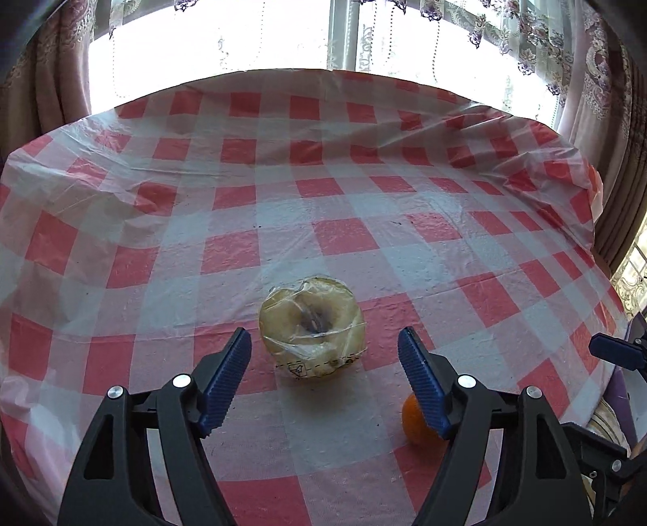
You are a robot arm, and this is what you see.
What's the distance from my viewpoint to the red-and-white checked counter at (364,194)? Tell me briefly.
About 319 millimeters.
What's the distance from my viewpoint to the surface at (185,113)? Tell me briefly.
About 327 millimeters.
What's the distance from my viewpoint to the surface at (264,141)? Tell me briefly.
About 373 millimeters.
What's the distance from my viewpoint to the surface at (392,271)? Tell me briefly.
About 219 millimeters.
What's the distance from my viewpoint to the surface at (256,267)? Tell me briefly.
About 215 millimeters.
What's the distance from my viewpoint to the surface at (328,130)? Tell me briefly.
About 407 millimeters.
